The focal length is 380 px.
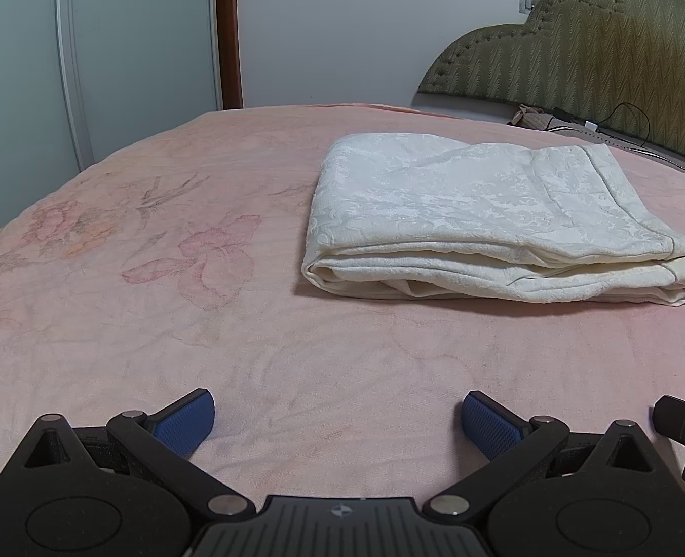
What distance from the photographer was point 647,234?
0.212 metres

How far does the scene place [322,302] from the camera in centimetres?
20.1

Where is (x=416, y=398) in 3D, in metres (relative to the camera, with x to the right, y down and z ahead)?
(0.031, 0.050, 0.152)

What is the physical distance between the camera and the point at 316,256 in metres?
0.192

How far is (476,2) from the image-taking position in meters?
1.075

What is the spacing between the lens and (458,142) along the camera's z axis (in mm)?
353

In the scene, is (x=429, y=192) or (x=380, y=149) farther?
(x=380, y=149)

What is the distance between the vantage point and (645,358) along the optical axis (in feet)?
0.547

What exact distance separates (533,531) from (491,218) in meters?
0.185

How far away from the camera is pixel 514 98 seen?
48.14 inches

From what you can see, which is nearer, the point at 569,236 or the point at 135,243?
the point at 569,236

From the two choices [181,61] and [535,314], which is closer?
[535,314]

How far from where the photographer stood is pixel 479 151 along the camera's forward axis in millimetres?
329

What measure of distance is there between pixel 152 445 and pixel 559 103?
1593 mm

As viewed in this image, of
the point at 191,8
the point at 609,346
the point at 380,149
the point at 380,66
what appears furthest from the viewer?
the point at 380,66

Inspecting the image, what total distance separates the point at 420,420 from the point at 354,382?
3.3 cm

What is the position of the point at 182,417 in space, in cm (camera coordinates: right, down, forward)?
(-5.3, 4.5, 11.2)

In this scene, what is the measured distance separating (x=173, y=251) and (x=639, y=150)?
4.942 feet

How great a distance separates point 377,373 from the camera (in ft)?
0.533

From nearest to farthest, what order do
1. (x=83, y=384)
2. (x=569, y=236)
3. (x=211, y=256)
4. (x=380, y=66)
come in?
(x=83, y=384) → (x=569, y=236) → (x=211, y=256) → (x=380, y=66)

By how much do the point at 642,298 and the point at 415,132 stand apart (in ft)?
1.305

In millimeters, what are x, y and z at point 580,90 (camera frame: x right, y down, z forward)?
(916, -752, 1132)

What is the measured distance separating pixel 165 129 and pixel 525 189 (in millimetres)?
1129
